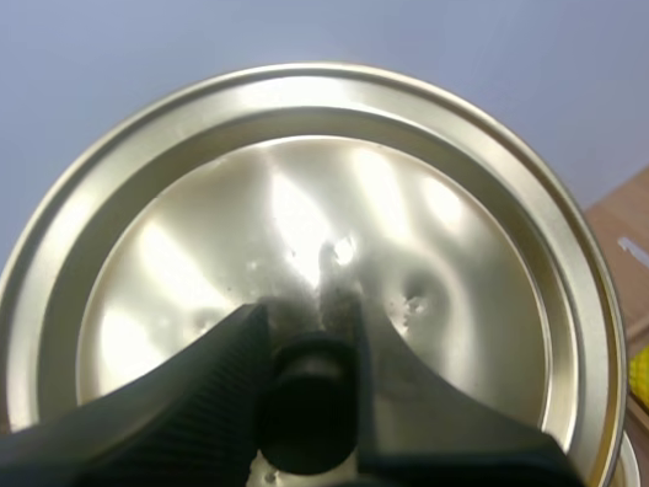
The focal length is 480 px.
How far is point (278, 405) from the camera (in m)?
0.111
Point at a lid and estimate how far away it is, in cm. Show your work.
Pixel: (295, 187)
Edge pixels: (22, 235), (615, 298)
Span in pixels = √((615 - 22)² + (298 - 235)²) = 596 px
True span ≈ 16.6 cm
Distance = focal length · true span / span in pixels = 480 · 16.6 / 596 = 13.4 cm
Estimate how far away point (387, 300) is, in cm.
14.1
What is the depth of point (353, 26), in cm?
31.9
